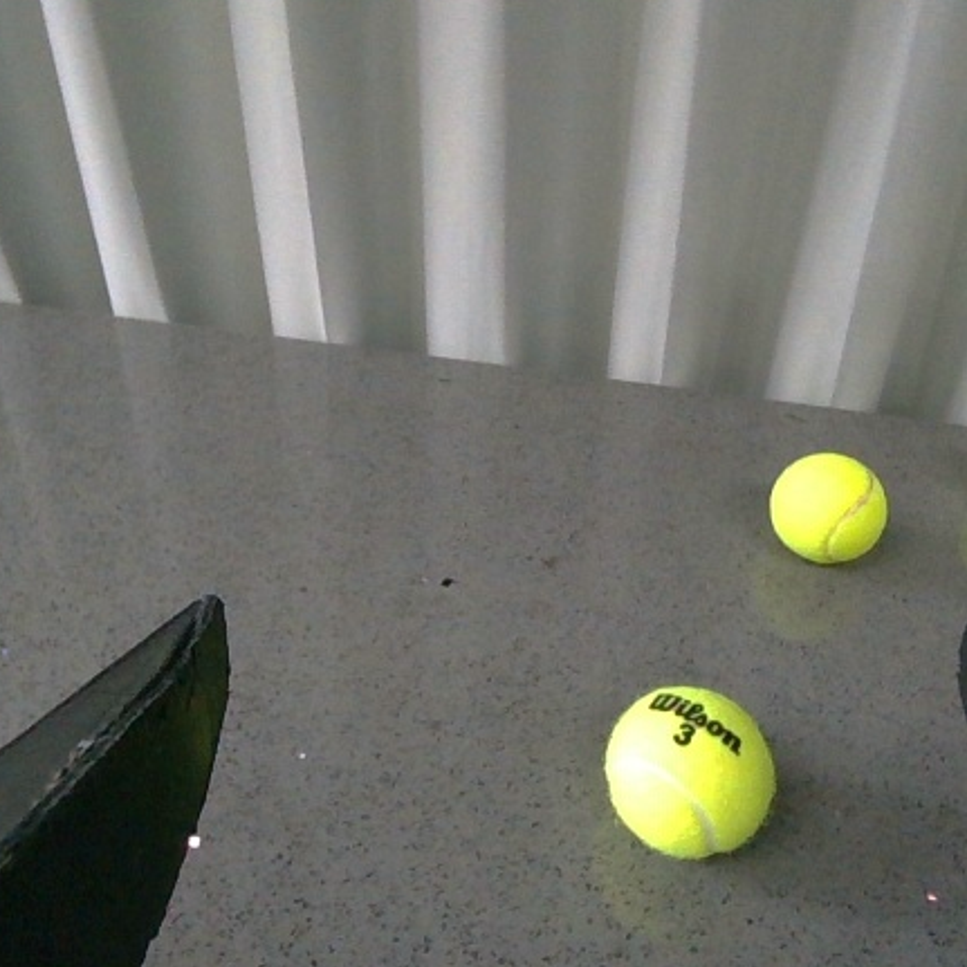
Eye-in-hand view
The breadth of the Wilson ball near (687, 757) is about 6.8 cm.
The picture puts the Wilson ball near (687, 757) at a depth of 35.6 cm.
